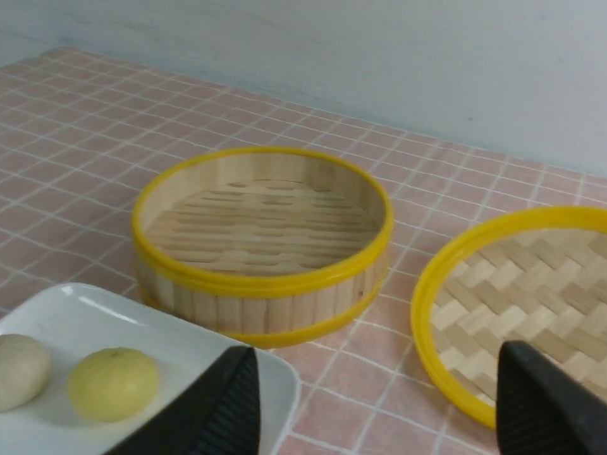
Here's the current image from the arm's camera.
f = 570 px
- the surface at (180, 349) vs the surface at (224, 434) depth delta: 36cm
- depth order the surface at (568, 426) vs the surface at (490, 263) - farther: The surface at (490, 263)
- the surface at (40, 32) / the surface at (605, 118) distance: 96cm
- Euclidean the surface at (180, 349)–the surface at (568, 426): 40cm
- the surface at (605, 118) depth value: 66cm
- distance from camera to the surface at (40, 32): 109cm
